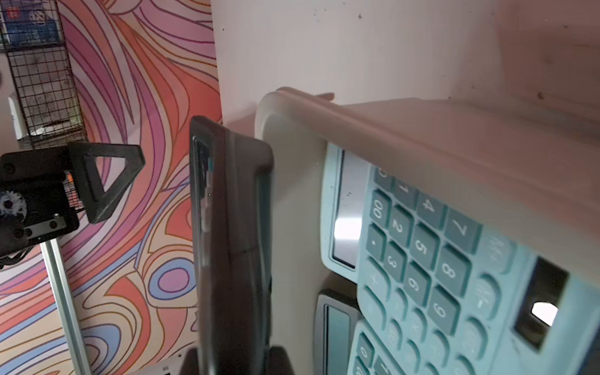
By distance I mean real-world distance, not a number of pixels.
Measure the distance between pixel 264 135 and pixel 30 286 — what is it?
70.9 cm

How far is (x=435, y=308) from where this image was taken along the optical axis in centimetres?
19.0

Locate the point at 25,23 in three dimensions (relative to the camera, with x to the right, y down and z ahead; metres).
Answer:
(-0.384, -0.214, 0.442)

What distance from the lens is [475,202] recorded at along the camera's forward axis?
0.386 ft

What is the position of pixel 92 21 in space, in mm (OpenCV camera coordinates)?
(-378, -282, 594)

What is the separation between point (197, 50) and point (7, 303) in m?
0.606

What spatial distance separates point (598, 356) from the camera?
125 millimetres

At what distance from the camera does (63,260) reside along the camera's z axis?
0.682 meters

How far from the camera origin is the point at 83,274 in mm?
714

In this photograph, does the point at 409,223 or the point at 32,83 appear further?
the point at 32,83

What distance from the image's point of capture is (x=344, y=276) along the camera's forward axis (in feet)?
0.934

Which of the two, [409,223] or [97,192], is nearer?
[409,223]

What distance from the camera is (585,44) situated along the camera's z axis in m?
0.189

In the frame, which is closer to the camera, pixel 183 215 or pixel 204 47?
pixel 204 47

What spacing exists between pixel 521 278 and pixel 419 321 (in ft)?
0.221

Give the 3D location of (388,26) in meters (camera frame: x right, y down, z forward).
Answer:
(0.073, -0.130, 0.319)

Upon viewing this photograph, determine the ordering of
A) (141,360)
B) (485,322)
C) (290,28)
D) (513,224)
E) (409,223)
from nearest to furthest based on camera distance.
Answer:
(513,224)
(485,322)
(409,223)
(290,28)
(141,360)

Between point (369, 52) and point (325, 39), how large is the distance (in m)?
0.070

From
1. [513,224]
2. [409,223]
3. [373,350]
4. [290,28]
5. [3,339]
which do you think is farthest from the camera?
[3,339]

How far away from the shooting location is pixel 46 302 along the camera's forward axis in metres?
0.689

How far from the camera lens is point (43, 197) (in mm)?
271

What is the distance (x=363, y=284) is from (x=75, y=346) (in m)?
0.752

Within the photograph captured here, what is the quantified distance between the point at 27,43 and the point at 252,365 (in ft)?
1.866
